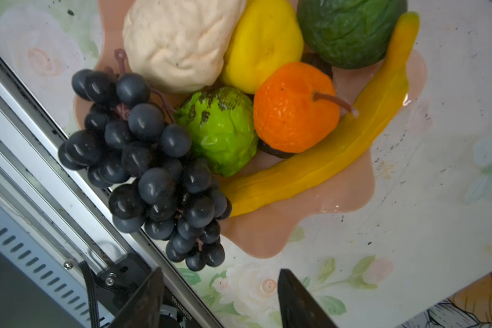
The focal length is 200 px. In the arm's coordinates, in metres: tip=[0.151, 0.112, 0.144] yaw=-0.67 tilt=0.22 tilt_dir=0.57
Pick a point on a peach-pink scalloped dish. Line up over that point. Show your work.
Peach-pink scalloped dish: at (265, 241)
Where the gripper would land: (213, 224)
Offset right in the picture ~ 0.049 m
Offset up in the picture ~ -0.034 m
Picture right, in the arm's axes = (cos(yaw), sin(yaw)) = (cos(-0.67), sin(-0.67)) = (0.784, -0.621)
Picture up, in the arm's axes = (-sin(yaw), cos(yaw)) = (0.621, 0.784)
Move = offset right * picture right + offset up * picture up = 0.049 * (0.784, -0.621) + (-0.034) * (0.621, 0.784) = (0.017, -0.057) m
Target = tip + move = (0.151, 0.112) + (0.017, -0.057) = (0.168, 0.055) m
Distance to move = sqrt(0.017**2 + (-0.057)**2) = 0.059 m
Lined up before the move (within 0.02 m)? 0.059 >= 0.02, so no
